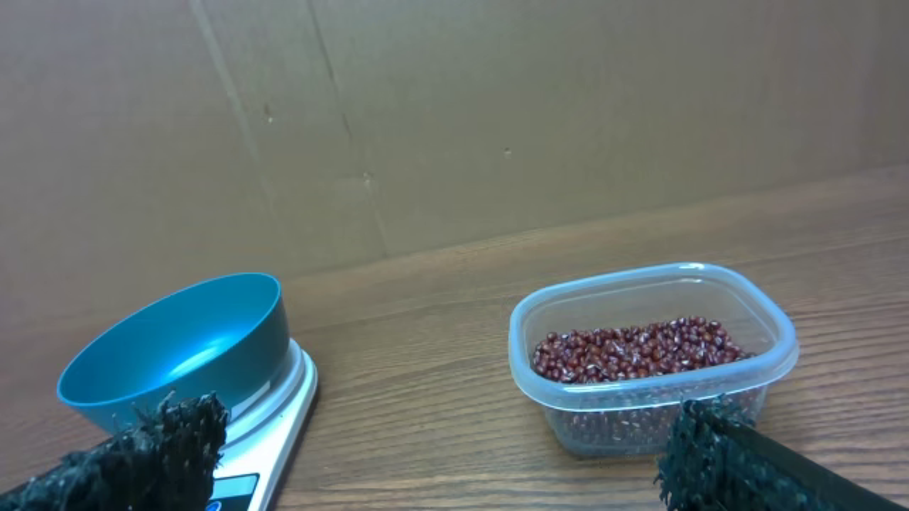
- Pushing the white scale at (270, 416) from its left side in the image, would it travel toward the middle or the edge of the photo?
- The middle
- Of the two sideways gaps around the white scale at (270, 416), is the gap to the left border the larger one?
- No
